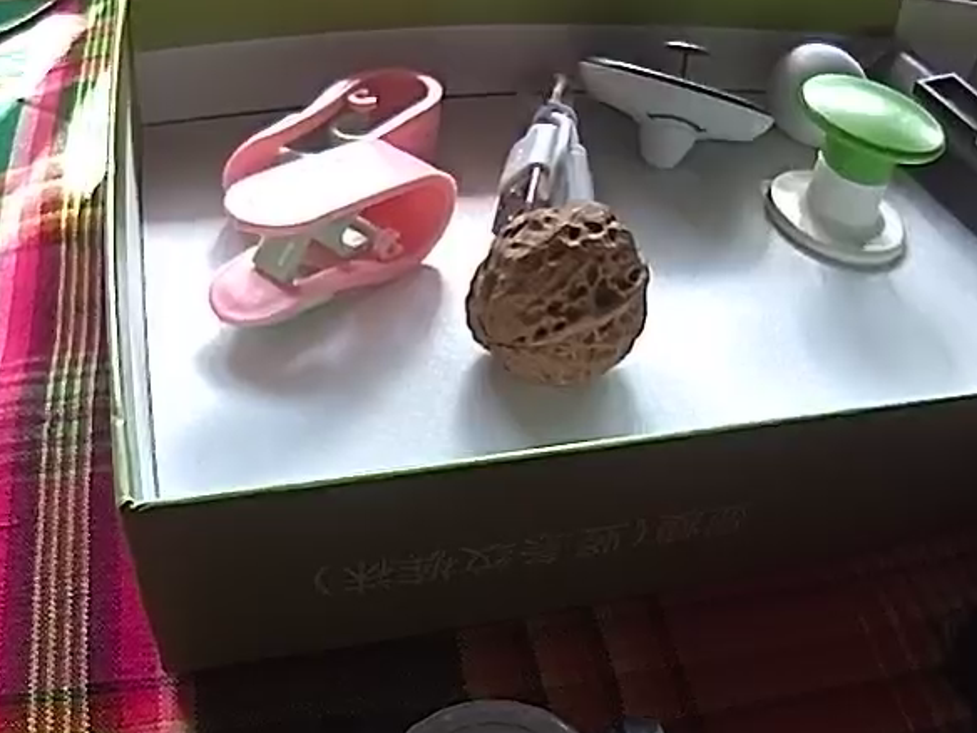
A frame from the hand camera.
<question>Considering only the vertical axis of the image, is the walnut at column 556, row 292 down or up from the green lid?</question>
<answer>down</answer>
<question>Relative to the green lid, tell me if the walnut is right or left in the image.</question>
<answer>left</answer>
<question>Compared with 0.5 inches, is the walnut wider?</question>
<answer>yes</answer>
